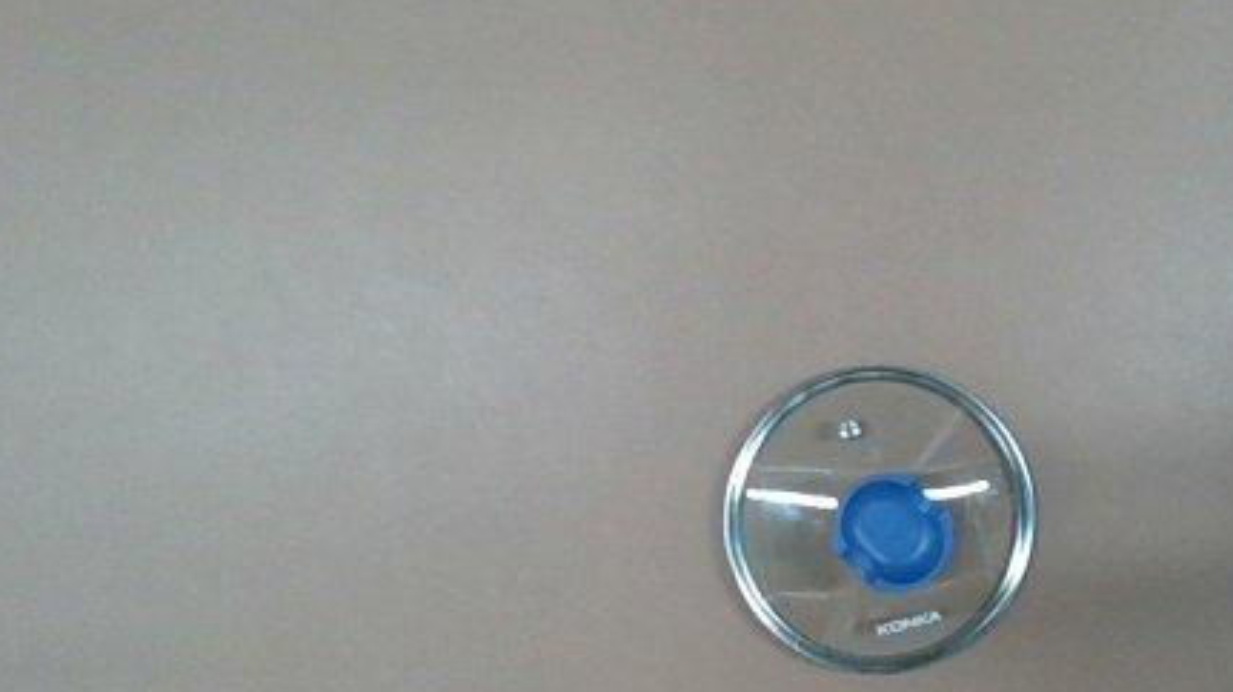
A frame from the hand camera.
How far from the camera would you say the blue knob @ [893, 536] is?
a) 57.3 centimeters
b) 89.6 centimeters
a) 57.3 centimeters
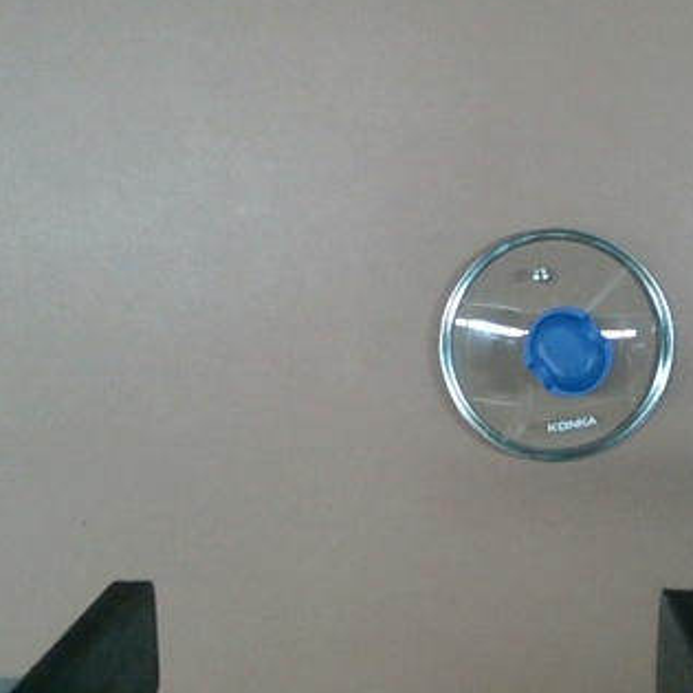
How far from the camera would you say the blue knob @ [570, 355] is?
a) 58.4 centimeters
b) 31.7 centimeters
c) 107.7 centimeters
a) 58.4 centimeters
